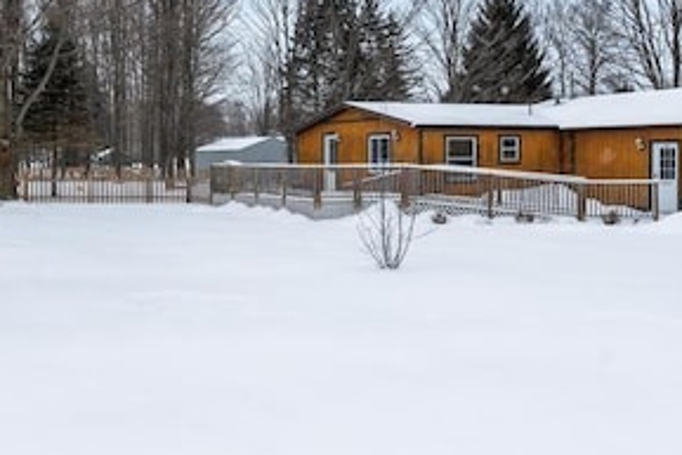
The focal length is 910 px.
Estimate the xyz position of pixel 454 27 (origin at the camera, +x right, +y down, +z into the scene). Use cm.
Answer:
(542, -968, 4400)

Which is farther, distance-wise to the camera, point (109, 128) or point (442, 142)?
point (109, 128)

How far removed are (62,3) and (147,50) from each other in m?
13.3

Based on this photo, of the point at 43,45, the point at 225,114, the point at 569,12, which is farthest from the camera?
the point at 225,114

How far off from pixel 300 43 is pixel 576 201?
23.5 metres

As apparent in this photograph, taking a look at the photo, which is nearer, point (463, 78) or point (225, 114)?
point (463, 78)

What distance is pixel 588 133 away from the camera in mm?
25566

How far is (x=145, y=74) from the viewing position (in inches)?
1669

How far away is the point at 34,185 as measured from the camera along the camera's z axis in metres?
30.2

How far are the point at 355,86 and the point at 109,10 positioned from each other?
15309mm

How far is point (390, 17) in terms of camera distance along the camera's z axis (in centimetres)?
4201

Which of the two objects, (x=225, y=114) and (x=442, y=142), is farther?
(x=225, y=114)

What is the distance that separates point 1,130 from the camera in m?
25.3

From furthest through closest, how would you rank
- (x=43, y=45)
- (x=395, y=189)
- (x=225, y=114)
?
(x=225, y=114) > (x=43, y=45) > (x=395, y=189)

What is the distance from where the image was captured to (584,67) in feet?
159

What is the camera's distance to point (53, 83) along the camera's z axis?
3707cm

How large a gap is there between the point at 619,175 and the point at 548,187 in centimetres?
522

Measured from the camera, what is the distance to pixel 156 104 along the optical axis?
3912 cm

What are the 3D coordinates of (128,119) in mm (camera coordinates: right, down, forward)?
(-12753, -6507, 53743)

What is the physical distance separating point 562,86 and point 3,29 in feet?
107

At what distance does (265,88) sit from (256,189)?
2268 centimetres

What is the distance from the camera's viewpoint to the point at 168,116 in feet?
124

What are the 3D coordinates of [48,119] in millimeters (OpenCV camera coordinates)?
(-12120, -4485, 36867)
